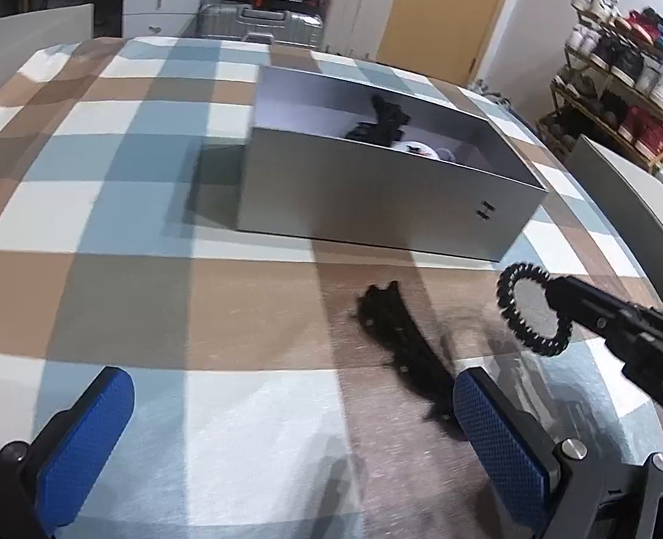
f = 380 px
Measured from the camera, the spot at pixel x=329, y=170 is 7 in away.
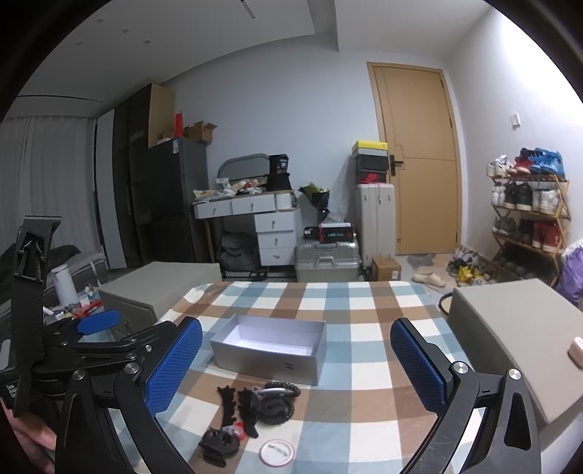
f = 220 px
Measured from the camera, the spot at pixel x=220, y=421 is 9 in away.
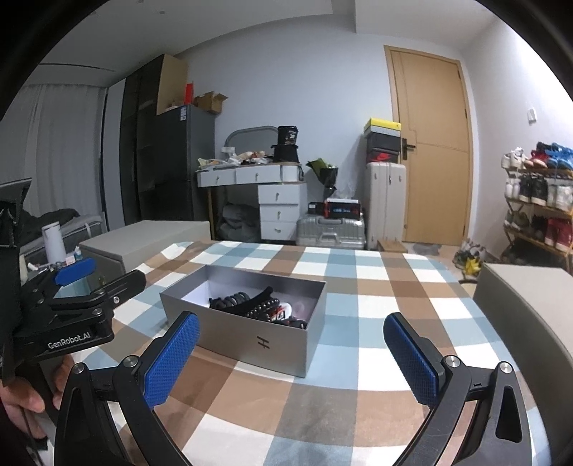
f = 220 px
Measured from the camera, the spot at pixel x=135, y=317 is 10 in away.
